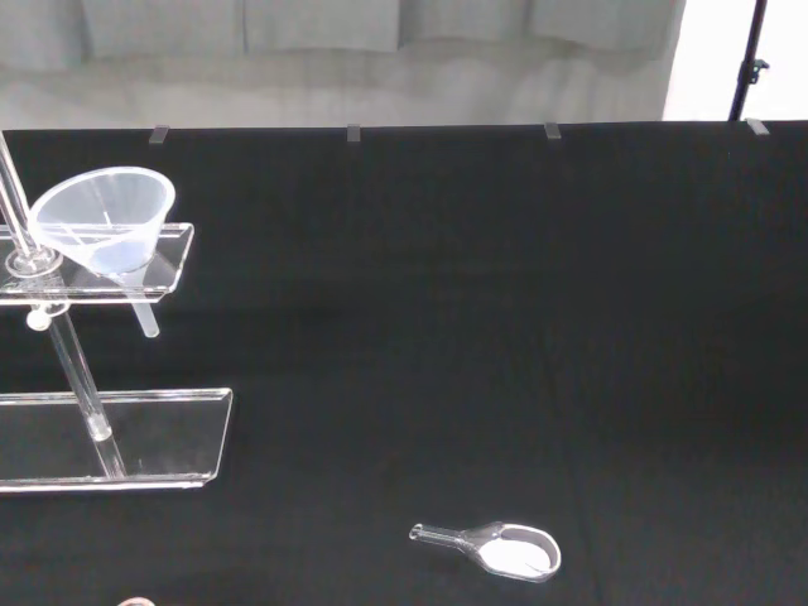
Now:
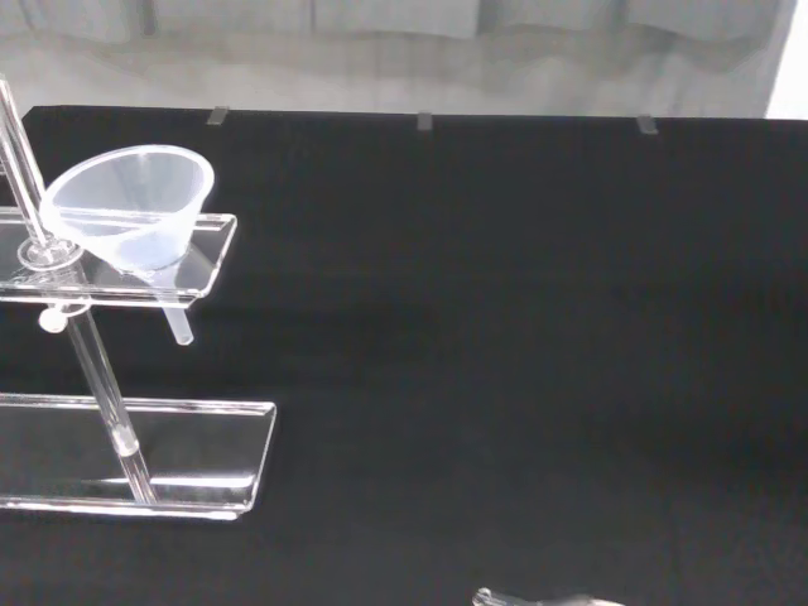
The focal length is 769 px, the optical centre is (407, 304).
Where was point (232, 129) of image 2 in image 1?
[174, 147]
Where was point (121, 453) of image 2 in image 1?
[96, 438]
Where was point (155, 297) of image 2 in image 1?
[126, 295]
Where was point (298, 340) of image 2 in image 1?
[249, 333]
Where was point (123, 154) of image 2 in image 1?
[94, 176]
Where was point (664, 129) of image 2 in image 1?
[567, 135]
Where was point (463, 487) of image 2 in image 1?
[400, 448]
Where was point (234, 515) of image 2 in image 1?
[200, 484]
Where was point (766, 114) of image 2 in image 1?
[663, 115]
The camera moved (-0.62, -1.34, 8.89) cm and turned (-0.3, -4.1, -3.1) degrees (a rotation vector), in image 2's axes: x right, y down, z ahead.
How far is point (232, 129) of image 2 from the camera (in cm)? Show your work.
In image 1: (174, 147)
Lens distortion: small
With the camera's turn undone = (174, 147) rotated by (0.3, 4.1, 3.1) degrees = (241, 135)
Parallax in x = 241 − 232 = 9 px, too small to triangulate
Estimated depth ≈ 93.1 cm
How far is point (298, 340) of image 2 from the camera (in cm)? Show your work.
In image 1: (249, 333)
Lens distortion: small
With the camera's turn undone = (249, 333) rotated by (0.3, 4.1, 3.1) degrees = (304, 322)
Parallax in y = 322 − 340 = -18 px
Pixels from centre = 322 − 304 = 18 px
Depth = (focal length × move down − pixels from centre × move ahead) ÷ parallax = (769 × (-1.34) − 18 × 8.89) ÷ (-18) = (-1030.46 − 160.02) ÷ (-18) = -1190.48 ÷ (-18) = 66.1 cm
